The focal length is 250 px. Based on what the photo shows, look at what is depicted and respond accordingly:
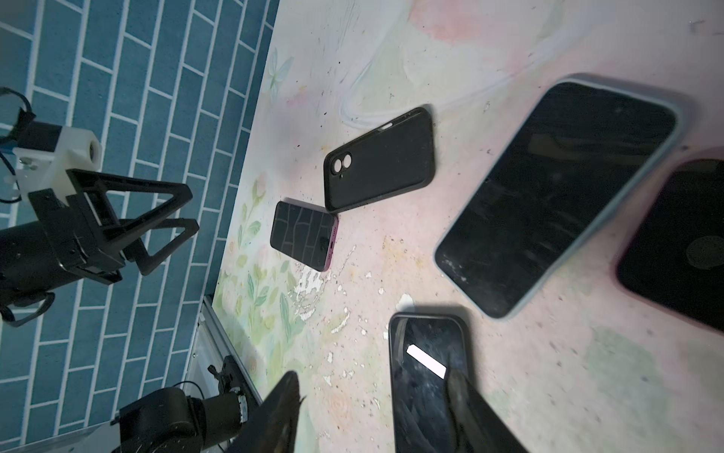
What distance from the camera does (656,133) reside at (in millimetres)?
136

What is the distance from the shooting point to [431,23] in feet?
0.849

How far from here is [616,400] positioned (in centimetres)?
14.4

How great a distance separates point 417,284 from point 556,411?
123 mm

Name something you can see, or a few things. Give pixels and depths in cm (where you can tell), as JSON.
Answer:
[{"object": "pink-rimmed dark phone", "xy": [681, 242]}, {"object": "light blue case", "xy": [606, 213], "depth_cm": 14.7}]

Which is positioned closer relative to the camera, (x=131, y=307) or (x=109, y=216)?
(x=109, y=216)

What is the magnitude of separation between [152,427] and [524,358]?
41.7cm

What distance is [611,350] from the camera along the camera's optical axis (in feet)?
0.483

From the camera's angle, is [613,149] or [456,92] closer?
[613,149]

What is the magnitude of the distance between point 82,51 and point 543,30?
63.0cm

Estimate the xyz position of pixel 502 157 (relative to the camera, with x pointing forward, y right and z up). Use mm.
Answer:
(188, 99, 55)

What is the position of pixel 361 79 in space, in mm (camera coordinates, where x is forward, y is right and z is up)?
(321, -8, 186)

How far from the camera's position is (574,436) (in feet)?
0.504

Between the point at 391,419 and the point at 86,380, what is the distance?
2.195ft

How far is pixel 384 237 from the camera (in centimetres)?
27.0

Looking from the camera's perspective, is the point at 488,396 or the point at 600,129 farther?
the point at 488,396

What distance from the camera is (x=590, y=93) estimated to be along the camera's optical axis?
0.516 ft

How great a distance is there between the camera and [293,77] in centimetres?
44.5
